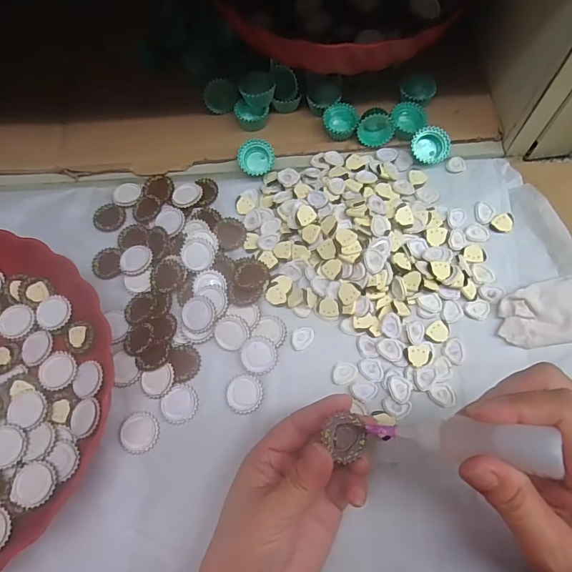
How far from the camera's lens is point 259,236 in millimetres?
354

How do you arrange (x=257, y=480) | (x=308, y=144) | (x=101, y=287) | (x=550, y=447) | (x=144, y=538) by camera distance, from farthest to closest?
(x=308, y=144) > (x=101, y=287) > (x=144, y=538) > (x=257, y=480) > (x=550, y=447)

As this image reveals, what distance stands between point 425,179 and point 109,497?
0.355m

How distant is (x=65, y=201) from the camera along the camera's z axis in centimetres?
37.8

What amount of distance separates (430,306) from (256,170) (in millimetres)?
192

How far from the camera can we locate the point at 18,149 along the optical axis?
39.1cm

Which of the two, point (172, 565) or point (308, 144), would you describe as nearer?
point (172, 565)

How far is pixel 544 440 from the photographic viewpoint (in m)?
0.177

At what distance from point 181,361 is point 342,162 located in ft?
0.726

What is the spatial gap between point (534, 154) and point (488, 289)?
0.498 ft

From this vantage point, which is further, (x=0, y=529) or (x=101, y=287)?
(x=101, y=287)

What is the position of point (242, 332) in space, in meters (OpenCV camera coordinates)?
(-0.033, 0.035, 0.316)

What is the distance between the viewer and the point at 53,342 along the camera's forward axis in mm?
325

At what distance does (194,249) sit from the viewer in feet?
1.099

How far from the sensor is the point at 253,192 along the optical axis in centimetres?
37.2

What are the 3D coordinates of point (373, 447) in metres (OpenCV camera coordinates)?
(0.062, 0.115, 0.293)

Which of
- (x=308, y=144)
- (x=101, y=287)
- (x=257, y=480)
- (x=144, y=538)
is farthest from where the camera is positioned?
(x=308, y=144)

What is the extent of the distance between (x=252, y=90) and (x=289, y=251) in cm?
15.5

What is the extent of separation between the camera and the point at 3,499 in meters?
0.274

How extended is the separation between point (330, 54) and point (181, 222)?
0.180 meters

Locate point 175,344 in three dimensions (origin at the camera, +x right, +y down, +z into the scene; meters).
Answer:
(-0.086, 0.045, 0.321)

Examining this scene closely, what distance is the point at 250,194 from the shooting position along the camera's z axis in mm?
371
